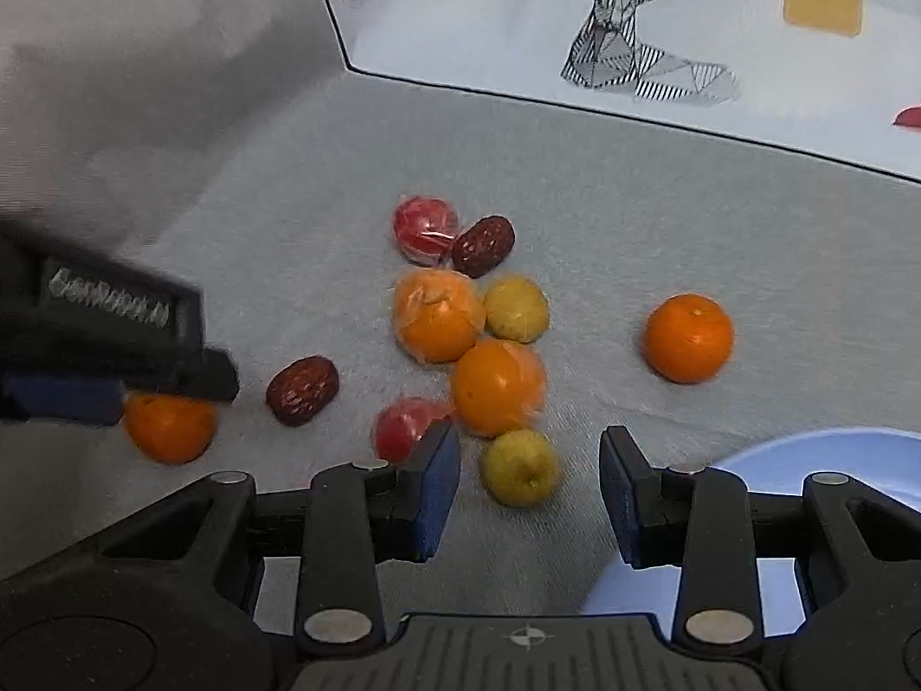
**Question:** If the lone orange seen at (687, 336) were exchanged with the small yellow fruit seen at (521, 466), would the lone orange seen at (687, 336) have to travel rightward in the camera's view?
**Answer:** no

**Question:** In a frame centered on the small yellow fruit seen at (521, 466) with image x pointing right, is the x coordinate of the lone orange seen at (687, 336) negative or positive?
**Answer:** positive

